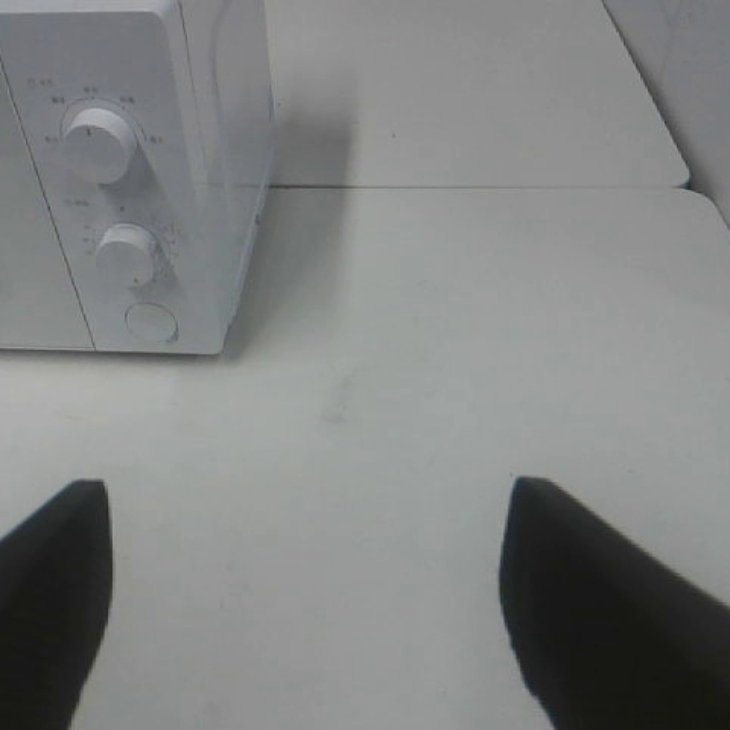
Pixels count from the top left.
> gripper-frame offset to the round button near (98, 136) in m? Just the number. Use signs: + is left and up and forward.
(0.103, 0.026, 0.320)
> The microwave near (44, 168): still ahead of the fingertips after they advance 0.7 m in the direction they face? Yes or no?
no
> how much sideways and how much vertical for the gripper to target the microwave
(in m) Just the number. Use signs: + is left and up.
(0.144, 0.004)
